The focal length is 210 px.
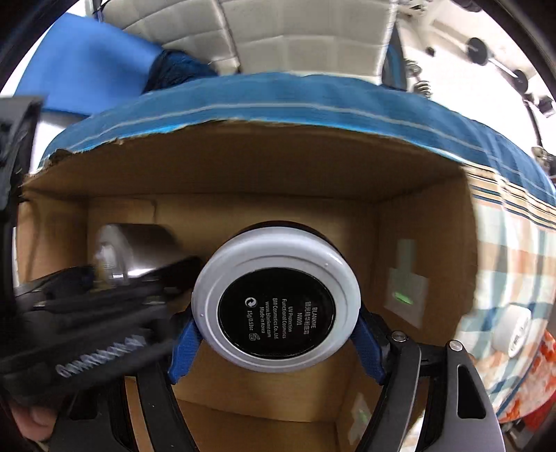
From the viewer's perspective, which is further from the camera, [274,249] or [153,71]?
[153,71]

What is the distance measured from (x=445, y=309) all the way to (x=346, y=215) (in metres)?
0.101

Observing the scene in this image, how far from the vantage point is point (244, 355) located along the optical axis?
8.2 centimetres

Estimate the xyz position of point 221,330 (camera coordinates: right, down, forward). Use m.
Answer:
(-0.022, 0.039, 0.080)

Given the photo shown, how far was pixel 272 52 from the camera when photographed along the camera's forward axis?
0.390 meters

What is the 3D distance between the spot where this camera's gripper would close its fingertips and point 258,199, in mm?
72

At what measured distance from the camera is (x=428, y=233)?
0.312 feet

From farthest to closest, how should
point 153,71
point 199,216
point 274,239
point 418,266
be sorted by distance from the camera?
point 153,71 → point 199,216 → point 418,266 → point 274,239

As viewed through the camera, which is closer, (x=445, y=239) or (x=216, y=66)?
(x=445, y=239)

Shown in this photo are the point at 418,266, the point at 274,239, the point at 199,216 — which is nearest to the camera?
the point at 274,239

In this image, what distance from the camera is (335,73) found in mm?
442

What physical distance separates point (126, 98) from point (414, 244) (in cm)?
68.5

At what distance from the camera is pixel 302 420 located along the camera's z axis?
0.167m

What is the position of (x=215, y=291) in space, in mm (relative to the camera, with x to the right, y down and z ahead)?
(-23, 21, 78)

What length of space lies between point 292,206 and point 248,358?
0.364 feet

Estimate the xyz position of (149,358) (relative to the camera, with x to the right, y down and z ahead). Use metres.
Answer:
(-0.039, 0.038, 0.050)

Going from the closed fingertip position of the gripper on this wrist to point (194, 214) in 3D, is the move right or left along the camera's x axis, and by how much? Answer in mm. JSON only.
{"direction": "left", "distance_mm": 65}

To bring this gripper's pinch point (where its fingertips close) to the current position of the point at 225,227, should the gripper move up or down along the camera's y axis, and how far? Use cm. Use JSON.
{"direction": "up", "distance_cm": 4.4}

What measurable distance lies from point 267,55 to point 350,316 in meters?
0.592

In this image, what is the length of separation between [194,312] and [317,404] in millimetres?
179

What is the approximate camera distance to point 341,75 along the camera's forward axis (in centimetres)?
44.3

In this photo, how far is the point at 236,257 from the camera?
0.075 m

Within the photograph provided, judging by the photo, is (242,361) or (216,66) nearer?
(242,361)

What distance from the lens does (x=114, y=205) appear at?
174mm

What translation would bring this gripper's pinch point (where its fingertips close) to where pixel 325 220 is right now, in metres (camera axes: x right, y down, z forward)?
(0.036, -0.048, 0.029)

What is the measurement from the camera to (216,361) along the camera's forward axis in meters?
0.176

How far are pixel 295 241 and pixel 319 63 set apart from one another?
0.580m
